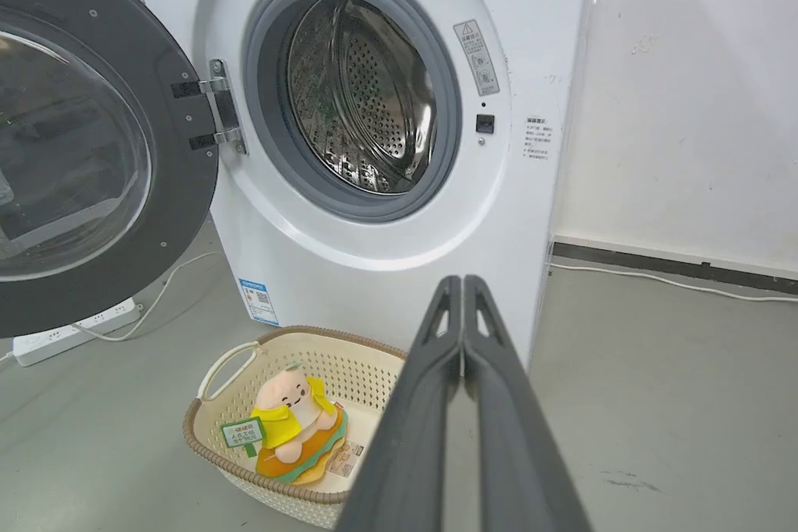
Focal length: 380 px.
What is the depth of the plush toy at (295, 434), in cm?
56.0
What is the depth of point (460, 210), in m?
0.539
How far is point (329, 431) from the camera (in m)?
0.570
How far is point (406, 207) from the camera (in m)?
0.571
